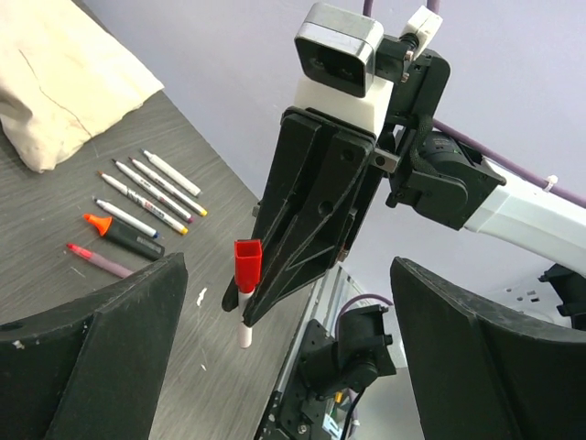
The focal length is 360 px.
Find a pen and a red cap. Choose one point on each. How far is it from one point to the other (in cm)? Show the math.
Pen: at (111, 181), depth ~ 45.4 cm
Red cap: at (247, 249), depth ~ 18.1 cm
Gap across the image ~ 21.9 cm
Depth gap = 45.4 - 18.1 = 27.3 cm
Distance = sqrt(gap across the image**2 + depth gap**2) = sqrt(21.9**2 + 27.3**2) = 35.0 cm
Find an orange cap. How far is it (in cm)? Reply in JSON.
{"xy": [103, 224], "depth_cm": 40.1}
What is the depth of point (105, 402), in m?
0.085
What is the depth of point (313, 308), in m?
0.636
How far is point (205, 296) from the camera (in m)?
0.472
